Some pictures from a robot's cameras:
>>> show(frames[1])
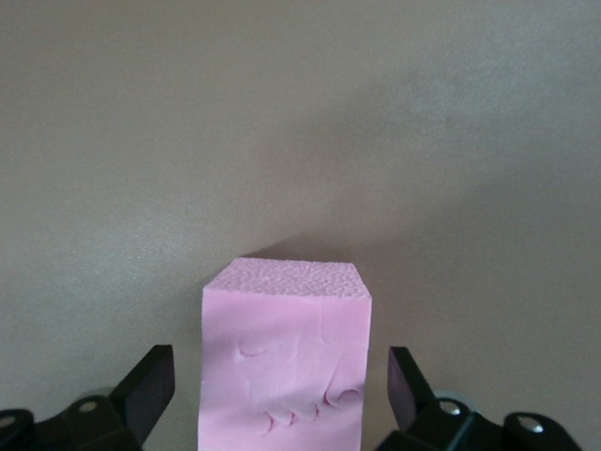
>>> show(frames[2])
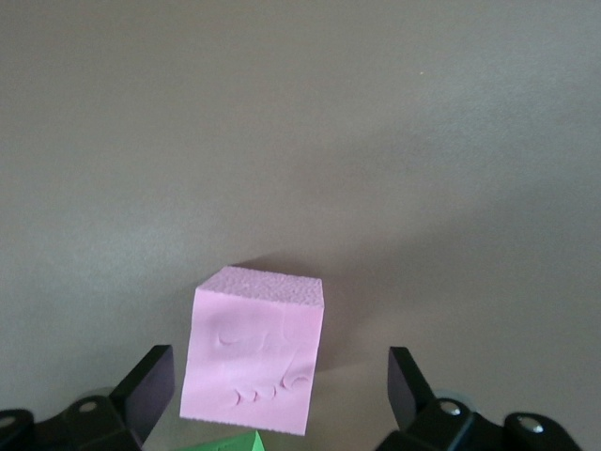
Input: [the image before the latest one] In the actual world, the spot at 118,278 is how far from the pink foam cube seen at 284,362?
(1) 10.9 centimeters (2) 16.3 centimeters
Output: (1)
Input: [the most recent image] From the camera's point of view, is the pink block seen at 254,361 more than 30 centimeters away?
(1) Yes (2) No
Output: (2)
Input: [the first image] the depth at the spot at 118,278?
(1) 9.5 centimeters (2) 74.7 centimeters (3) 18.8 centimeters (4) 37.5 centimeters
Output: (3)
